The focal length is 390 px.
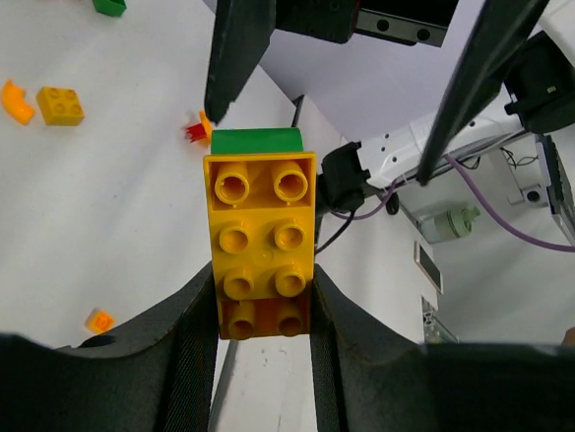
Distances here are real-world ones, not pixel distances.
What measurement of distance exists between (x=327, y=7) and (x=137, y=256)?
308 millimetres

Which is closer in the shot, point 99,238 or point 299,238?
point 299,238

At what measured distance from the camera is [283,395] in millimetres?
476

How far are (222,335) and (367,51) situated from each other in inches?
28.48

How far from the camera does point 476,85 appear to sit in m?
0.13

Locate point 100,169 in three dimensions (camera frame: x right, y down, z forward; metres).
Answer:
(-0.195, -0.049, 0.399)

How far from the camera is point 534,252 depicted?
118.4cm

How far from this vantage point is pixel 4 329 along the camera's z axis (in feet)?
0.94

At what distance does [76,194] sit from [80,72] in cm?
15.0

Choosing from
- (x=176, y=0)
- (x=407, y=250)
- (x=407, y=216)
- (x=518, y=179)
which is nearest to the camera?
(x=176, y=0)

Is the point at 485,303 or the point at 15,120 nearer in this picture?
the point at 15,120

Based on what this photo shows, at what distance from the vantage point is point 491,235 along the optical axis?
117.4 cm

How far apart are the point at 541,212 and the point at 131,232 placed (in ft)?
3.22

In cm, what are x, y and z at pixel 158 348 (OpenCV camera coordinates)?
(-2.4, 2.4, 6.9)

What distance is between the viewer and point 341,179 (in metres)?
0.55

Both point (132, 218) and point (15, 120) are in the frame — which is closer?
point (15, 120)

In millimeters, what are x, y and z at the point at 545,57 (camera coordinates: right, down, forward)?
(276, -169, 415)

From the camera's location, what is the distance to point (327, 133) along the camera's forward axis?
2.757 ft

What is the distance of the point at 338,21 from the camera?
0.19 meters

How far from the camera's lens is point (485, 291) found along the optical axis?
4.318 ft

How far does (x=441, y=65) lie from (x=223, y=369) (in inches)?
26.03

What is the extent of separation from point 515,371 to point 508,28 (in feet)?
0.43

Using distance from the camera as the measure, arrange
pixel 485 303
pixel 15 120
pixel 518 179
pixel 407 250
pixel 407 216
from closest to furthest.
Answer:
1. pixel 15 120
2. pixel 518 179
3. pixel 407 250
4. pixel 407 216
5. pixel 485 303
